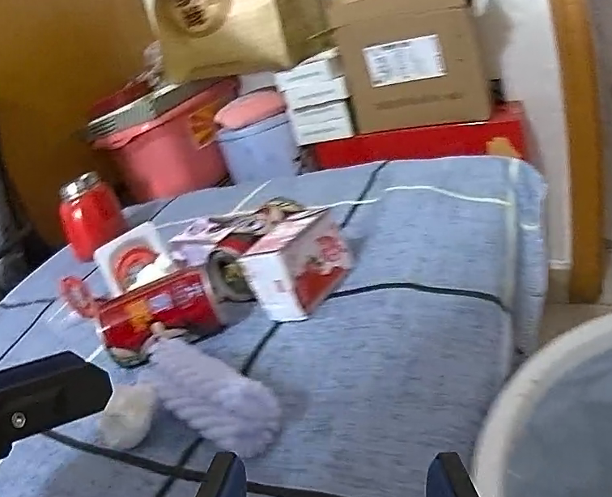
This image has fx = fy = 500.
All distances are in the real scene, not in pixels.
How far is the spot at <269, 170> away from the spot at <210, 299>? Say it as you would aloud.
seventy centimetres

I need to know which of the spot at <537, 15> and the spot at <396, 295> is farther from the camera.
the spot at <537, 15>

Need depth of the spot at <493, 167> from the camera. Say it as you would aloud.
forty-nine centimetres

